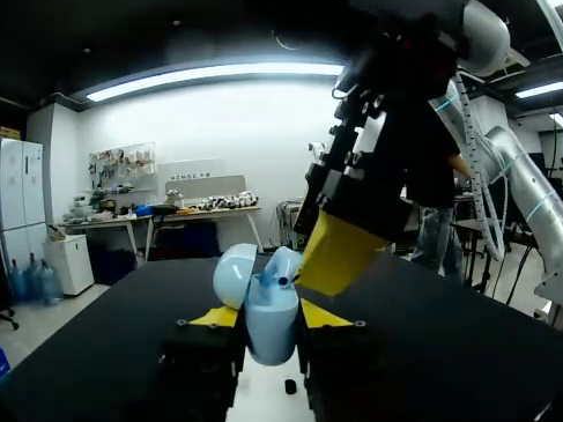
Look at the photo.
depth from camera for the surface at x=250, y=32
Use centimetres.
254 centimetres
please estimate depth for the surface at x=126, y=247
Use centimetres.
266 centimetres
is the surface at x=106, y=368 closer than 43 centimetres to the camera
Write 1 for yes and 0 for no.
1
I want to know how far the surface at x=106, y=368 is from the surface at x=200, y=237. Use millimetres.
2659 millimetres
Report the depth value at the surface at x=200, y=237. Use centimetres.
274 centimetres
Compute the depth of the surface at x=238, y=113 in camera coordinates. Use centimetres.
305 centimetres
